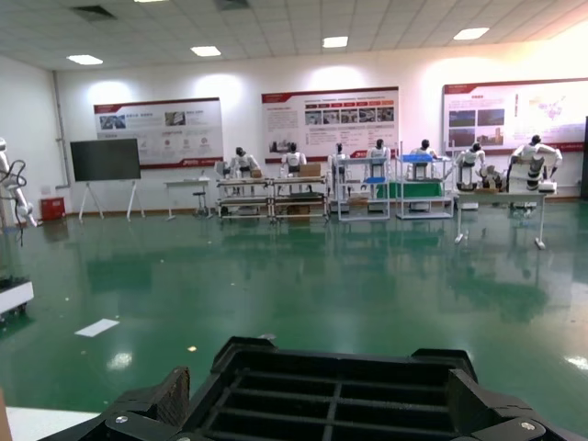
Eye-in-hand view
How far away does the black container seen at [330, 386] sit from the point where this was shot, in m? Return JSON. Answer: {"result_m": 0.48}
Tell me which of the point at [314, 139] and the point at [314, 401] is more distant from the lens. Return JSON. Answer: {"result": "point at [314, 139]"}
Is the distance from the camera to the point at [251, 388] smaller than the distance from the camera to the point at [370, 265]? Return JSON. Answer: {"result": true}
